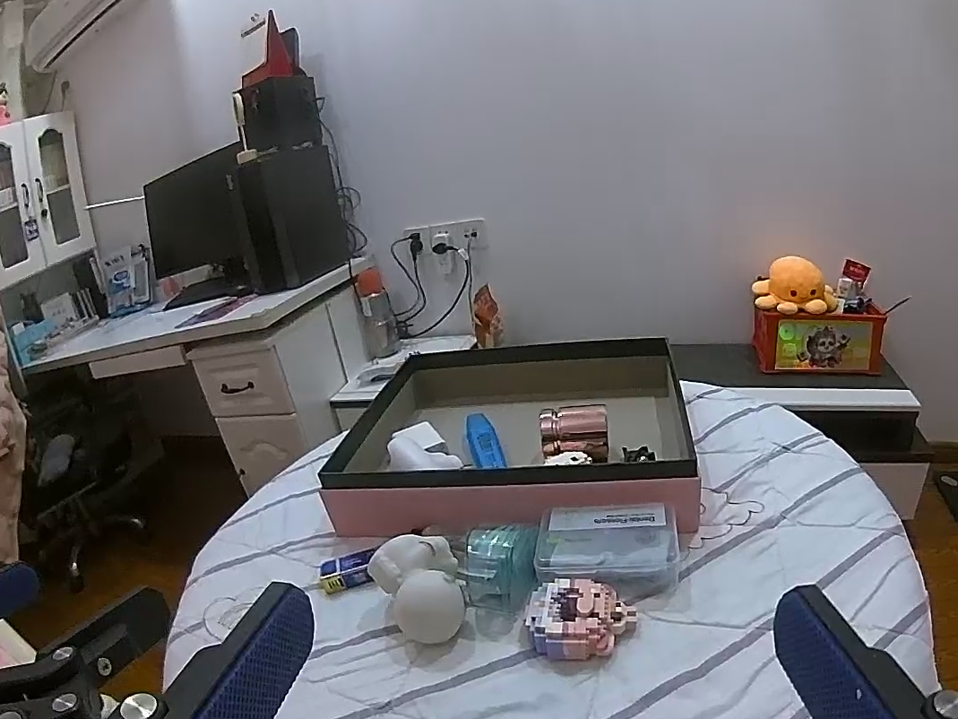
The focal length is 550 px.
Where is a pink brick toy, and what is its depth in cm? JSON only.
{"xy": [573, 618], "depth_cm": 30.1}
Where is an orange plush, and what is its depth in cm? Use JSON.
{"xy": [797, 286], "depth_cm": 116.7}
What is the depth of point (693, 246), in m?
1.37
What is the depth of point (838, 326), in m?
1.18
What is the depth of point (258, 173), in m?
1.15
